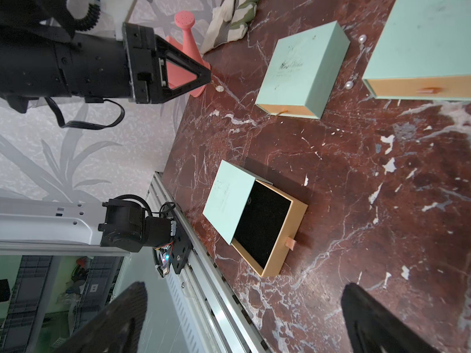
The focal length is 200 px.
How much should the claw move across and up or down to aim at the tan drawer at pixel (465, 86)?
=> 15 centimetres right, 8 centimetres up
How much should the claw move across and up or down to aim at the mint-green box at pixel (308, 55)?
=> 8 centimetres right, 10 centimetres up
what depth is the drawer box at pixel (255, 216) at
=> 26 centimetres
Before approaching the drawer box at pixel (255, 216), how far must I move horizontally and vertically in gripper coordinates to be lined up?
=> 2 centimetres right, 7 centimetres down
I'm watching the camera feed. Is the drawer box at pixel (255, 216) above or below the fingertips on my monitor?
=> above
